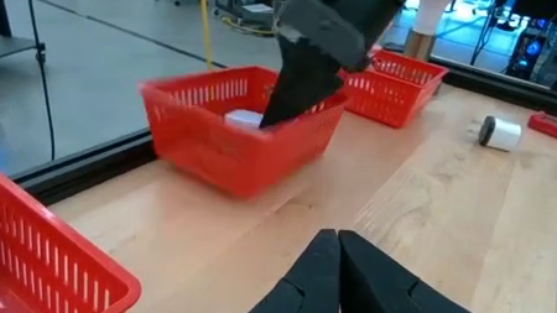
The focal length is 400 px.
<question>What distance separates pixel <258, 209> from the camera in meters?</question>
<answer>0.284 metres</answer>
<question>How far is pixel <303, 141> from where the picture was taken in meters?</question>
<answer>0.311 metres</answer>
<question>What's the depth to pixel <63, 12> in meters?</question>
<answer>3.937 metres</answer>
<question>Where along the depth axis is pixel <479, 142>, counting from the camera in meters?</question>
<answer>0.441 metres</answer>
